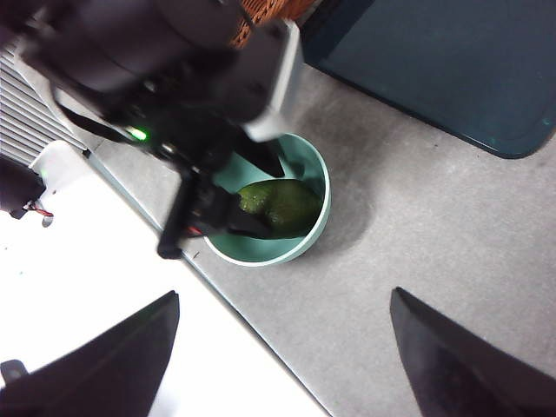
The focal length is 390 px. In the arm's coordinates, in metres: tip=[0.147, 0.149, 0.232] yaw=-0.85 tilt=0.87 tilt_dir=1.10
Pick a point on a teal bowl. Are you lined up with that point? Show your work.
Teal bowl: pixel (301, 161)
Where the gripper would land, going straight down: (392, 350)
Gap right in the picture ≈ -0.058 m
Gap up in the picture ≈ 0.157 m
Picture right, in the arm's axes = (cos(yaw), sin(yaw)) = (cos(-0.85), sin(-0.85)) = (0.660, -0.751)
Picture up, in the arm's axes = (-sin(yaw), cos(yaw)) = (0.751, 0.660)
Move = gap right * picture right + gap up * picture up = -0.058 * (0.660, -0.751) + 0.157 * (0.751, 0.660) = (0.080, 0.147) m
New position = tip + move = (0.147, 0.149) + (0.080, 0.147) = (0.227, 0.296) m
Distance to move = sqrt(0.080^2 + 0.147^2) = 0.167 m
Lined up (within 0.02 m)? 0.167 >= 0.02, so no
